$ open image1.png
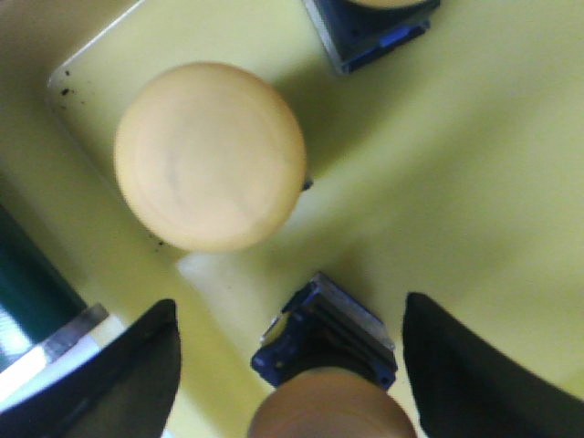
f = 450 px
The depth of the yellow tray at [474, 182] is 160 millimeters.
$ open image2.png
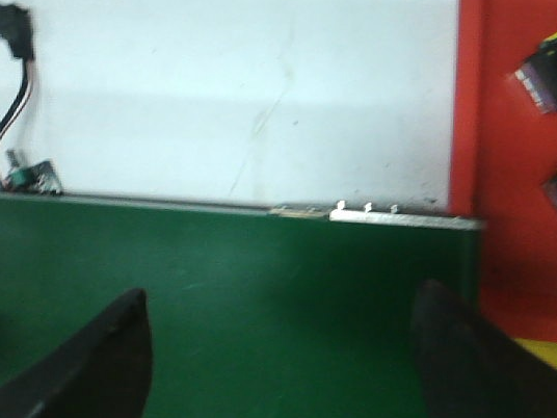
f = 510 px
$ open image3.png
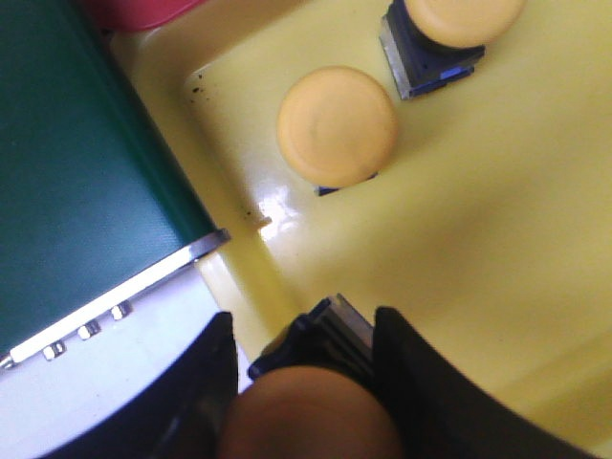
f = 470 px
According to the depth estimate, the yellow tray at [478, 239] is 222 millimeters from the camera.
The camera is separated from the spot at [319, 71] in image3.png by 150 millimeters.
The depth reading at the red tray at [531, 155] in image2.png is 320 millimeters.
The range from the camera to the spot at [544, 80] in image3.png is 218 millimeters.
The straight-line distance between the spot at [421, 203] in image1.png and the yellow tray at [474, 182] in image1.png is 20 millimeters.
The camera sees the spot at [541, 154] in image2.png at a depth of 319 millimeters.
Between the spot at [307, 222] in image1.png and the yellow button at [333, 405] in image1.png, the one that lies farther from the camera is the spot at [307, 222] in image1.png.
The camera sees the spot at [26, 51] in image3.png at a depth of 159 millimeters.
